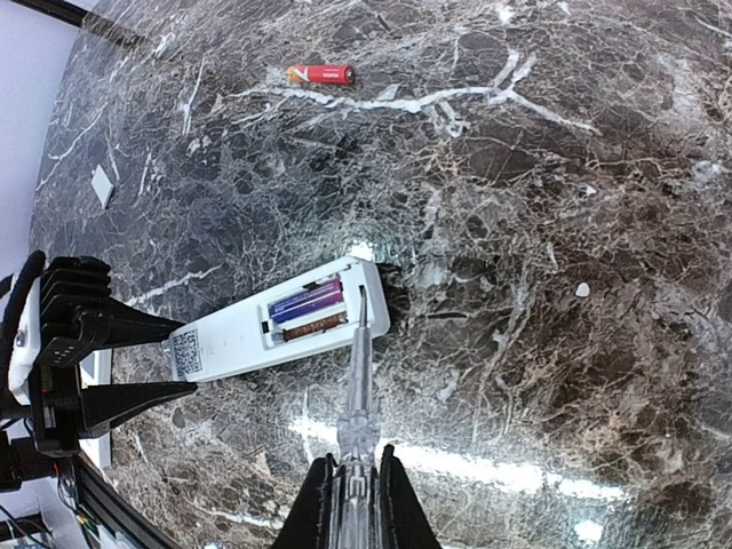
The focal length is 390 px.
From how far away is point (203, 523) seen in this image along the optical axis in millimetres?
241

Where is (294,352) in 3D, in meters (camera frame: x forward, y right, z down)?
(0.179, -0.028, 0.036)

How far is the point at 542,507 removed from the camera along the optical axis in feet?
0.449

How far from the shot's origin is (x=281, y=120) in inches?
8.66

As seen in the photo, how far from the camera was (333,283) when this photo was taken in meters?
0.172

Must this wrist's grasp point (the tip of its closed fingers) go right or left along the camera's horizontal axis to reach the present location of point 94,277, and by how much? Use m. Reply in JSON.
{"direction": "left", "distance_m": 0.097}

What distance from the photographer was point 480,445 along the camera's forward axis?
6.06 inches

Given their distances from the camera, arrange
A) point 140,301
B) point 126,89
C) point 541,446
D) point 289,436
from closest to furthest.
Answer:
point 541,446 → point 289,436 → point 140,301 → point 126,89

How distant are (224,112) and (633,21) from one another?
25.4 centimetres

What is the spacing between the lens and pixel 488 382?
0.508 ft

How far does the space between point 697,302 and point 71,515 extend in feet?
2.328

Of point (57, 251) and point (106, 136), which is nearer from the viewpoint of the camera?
point (106, 136)

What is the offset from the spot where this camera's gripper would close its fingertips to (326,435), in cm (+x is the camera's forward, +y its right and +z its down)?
(9.9, -1.5, 3.1)

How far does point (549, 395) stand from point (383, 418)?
3.04 inches

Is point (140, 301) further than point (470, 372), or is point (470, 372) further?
point (140, 301)

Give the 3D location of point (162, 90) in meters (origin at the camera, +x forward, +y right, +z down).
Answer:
(0.296, -0.172, -0.165)

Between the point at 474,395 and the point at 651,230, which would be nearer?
the point at 651,230

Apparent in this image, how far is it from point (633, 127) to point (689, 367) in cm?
10.1

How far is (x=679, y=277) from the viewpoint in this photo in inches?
4.64

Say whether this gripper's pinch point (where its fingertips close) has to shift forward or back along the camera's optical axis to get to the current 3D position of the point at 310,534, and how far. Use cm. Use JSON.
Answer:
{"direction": "back", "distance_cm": 3.5}

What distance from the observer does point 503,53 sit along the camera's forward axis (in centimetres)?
15.7

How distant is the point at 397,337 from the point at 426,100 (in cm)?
11.5

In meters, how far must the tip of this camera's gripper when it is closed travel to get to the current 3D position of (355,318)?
0.079

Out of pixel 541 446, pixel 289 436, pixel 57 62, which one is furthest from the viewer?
pixel 57 62

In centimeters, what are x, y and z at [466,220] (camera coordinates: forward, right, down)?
(16.4, 4.8, -2.4)

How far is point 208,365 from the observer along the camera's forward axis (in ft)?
0.680

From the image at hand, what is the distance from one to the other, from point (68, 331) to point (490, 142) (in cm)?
18.8
